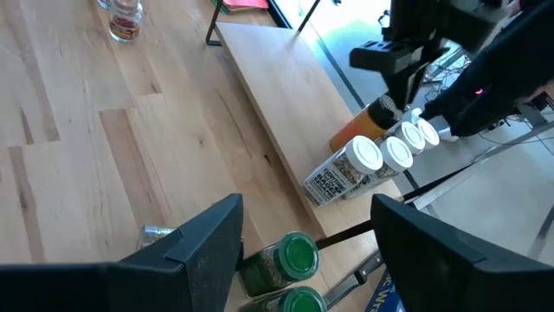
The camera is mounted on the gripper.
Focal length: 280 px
| fingertips → the green-lidded jar seen at [283, 264] | 0.162 m. |
| gripper advance to level with the spice jar seen at [395, 151] | 0.232 m. |
| sideways alignment to the spice jar seen at [395, 151] | Right 0.129 m. |
